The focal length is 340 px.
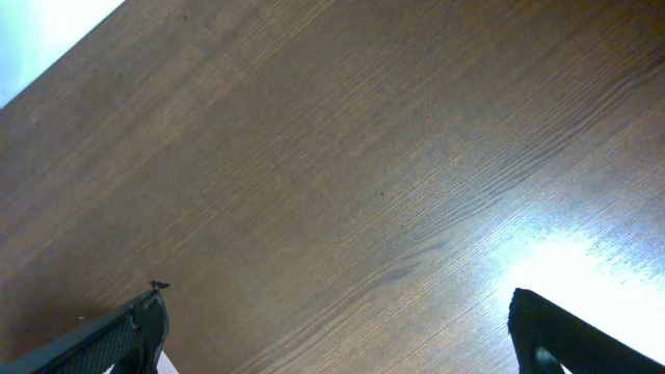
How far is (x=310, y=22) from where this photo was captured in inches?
14.27

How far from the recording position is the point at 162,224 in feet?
1.223

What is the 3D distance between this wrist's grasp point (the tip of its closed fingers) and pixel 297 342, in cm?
31.0

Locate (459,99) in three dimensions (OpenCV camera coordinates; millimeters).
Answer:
(139, -93, 360)

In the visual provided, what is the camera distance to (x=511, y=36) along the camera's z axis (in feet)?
1.170

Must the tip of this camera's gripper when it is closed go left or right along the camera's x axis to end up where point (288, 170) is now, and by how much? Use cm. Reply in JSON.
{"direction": "left", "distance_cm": 4.4}

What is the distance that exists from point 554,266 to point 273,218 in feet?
1.009

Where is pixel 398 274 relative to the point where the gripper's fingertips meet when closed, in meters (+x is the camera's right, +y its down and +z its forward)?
(0.075, 0.062, 0.271)

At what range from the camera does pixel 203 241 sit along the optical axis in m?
0.372

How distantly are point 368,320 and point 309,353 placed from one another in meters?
0.075

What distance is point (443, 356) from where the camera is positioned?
0.366m

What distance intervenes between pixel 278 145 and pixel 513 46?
0.273 m

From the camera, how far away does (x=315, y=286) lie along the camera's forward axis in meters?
0.368

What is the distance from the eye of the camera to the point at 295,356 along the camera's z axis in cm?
37.1

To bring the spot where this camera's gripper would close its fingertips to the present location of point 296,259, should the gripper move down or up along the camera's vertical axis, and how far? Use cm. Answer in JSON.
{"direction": "down", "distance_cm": 4.5}

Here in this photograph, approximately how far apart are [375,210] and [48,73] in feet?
1.298

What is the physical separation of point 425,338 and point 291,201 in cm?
20.9

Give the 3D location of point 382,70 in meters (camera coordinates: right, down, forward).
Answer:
(0.057, -0.124, 0.361)

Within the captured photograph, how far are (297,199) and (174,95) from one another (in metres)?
0.179

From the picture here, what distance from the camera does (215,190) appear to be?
37.0cm

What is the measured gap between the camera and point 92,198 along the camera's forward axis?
375 mm

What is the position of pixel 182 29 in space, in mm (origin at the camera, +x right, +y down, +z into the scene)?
(-162, -172, 368)
